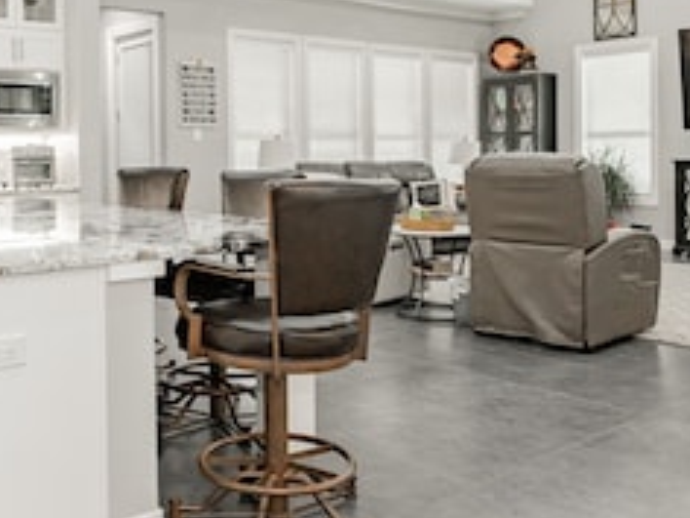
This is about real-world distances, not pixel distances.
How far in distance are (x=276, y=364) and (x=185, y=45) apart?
19.8 ft

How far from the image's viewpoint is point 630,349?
204 inches

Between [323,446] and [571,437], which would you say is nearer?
[323,446]

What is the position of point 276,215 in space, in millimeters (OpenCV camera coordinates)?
(-196, -127, 2329)

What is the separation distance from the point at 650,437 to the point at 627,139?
7077 millimetres

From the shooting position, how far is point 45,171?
646 cm

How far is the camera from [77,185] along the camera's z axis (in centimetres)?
663

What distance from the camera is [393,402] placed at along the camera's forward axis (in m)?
4.06

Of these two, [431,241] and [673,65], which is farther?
[673,65]

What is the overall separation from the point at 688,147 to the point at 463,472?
7438mm

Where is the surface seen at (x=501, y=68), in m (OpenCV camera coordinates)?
(1.90, -2.40, 10.75)

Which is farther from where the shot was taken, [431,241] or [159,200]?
[431,241]

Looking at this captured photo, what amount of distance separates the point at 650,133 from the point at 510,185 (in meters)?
5.44

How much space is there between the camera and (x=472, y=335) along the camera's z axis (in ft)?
18.0

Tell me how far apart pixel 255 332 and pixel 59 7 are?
4.93 meters

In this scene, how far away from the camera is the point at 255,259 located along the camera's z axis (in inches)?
106

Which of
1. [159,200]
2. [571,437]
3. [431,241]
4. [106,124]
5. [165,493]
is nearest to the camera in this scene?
[165,493]

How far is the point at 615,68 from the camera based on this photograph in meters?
10.1

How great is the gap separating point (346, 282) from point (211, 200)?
5.86 m

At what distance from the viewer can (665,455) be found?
11.4 feet

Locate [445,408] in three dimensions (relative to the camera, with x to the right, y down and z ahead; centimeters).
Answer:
(42, 64, 400)

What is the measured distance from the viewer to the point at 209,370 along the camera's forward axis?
392 centimetres

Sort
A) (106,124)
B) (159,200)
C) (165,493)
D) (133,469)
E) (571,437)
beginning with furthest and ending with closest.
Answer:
(106,124) > (159,200) > (571,437) > (165,493) > (133,469)
